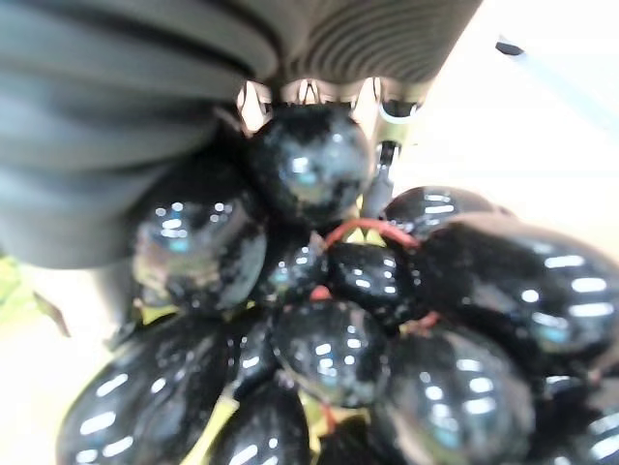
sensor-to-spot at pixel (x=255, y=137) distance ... 64 mm.
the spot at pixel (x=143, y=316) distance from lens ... 73 mm.
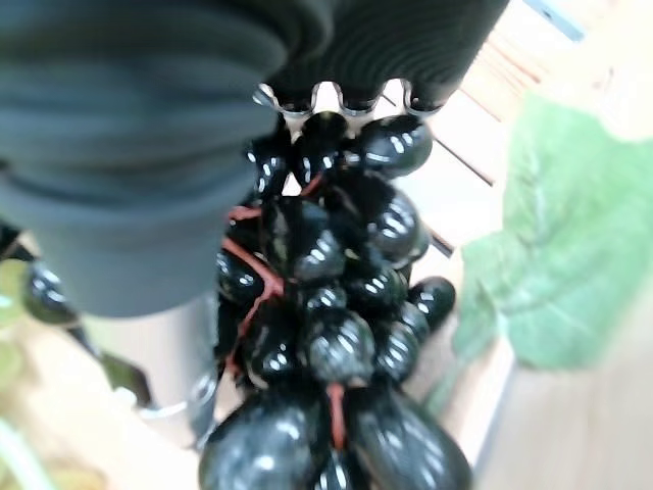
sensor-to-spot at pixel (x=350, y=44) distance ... 71 mm.
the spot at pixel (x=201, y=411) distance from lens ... 63 mm.
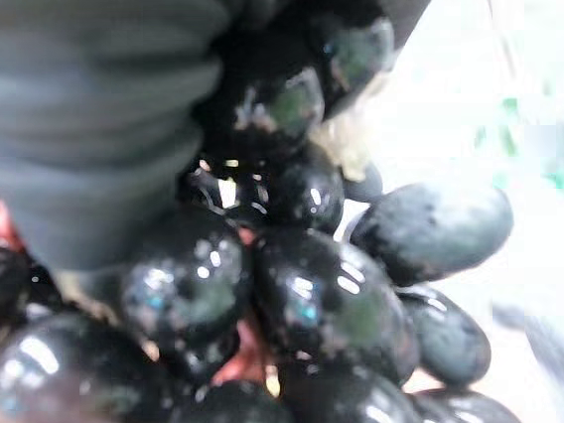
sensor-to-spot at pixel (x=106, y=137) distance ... 46 mm.
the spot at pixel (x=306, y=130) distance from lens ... 67 mm.
